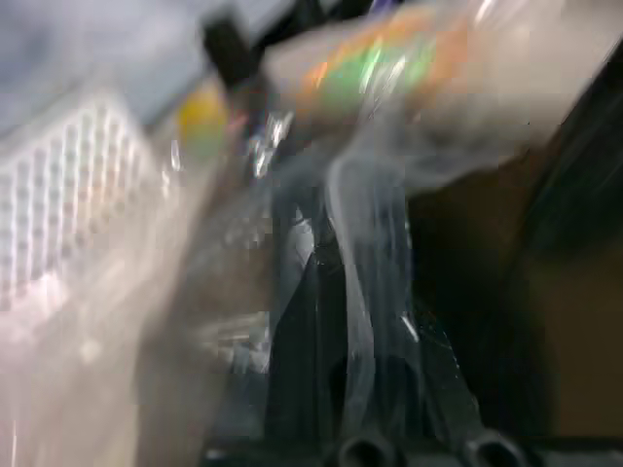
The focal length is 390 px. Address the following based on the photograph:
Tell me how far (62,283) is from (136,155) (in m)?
0.132

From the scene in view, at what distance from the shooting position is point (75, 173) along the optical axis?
0.327 meters

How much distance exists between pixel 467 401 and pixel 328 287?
2.9 centimetres

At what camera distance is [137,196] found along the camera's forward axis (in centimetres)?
36.4

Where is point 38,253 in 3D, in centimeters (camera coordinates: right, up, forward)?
(-22.8, -1.5, 32.2)

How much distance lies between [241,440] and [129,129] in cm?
35.4

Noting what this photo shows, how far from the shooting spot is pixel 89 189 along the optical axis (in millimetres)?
337

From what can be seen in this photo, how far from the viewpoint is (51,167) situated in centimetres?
31.4

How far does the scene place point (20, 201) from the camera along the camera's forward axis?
30.6 centimetres

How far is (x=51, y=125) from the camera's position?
1.012 feet

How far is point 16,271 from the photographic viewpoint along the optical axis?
31.5 cm

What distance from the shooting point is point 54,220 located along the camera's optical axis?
32.4 cm

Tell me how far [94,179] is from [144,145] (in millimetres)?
54

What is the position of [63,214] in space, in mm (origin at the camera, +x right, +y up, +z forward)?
(-211, 19, 328)

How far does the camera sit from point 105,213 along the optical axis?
0.350 m

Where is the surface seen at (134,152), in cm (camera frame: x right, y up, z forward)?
(-16.2, 7.8, 35.6)
